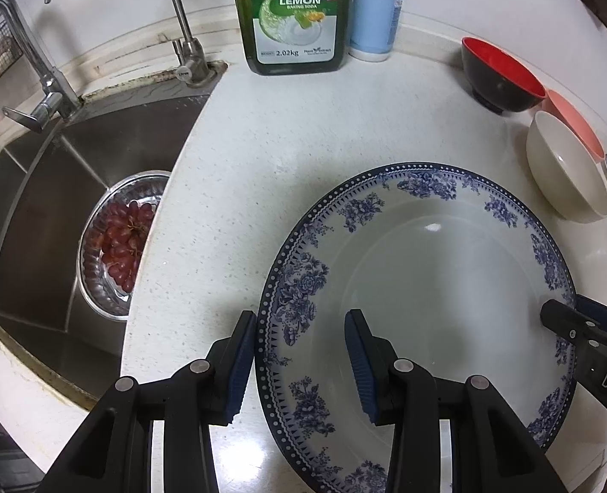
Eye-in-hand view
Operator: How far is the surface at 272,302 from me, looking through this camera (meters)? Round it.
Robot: Maybe 0.12 m.
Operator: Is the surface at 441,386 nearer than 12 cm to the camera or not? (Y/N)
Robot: Y
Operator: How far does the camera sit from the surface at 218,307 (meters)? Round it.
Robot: It's 0.14 m away.
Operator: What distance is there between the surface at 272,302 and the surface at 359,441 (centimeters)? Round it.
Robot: Around 8 cm.
